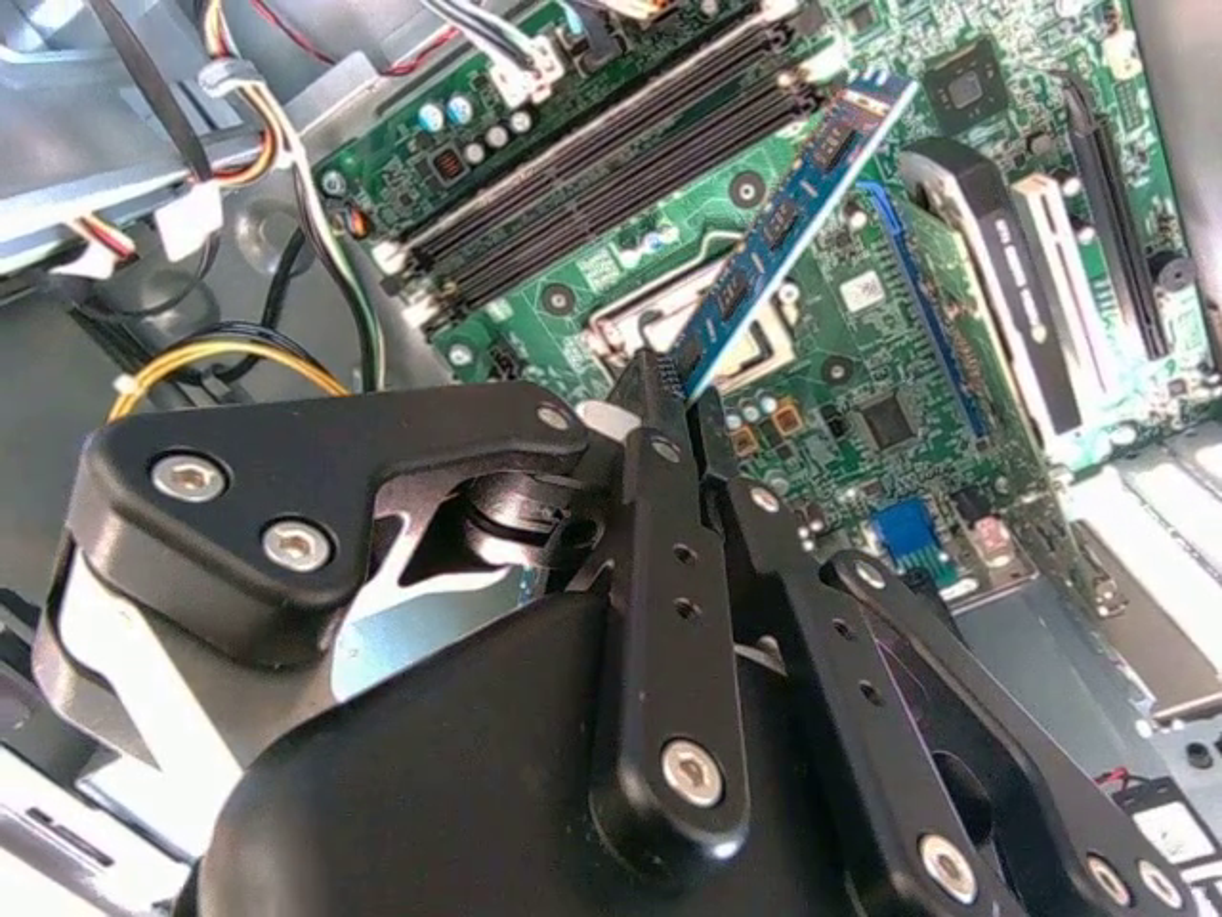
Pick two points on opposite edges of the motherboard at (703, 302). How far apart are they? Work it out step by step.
Actual size ≈ 27.6 cm
Edge pixels: (411, 302), (1200, 302)
Size in the image = 1200 - 411 = 789 px
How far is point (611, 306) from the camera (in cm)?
27.1
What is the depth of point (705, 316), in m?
0.170
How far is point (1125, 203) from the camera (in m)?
0.237
